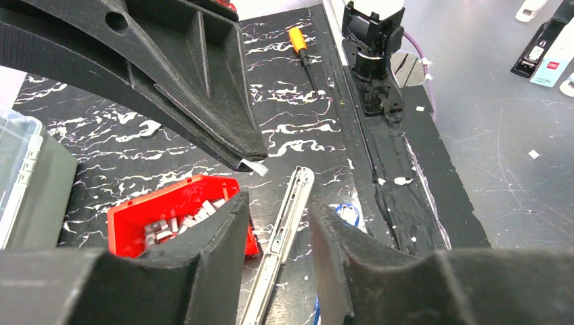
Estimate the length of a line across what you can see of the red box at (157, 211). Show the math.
Physical size ≈ 16.1 cm
Edge pixels: (108, 242), (213, 177)
Size in pixels = √((213 - 108)² + (242 - 177)²) = 123 px
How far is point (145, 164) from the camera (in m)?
0.531
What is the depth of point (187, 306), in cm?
6.0
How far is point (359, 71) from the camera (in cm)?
53.7
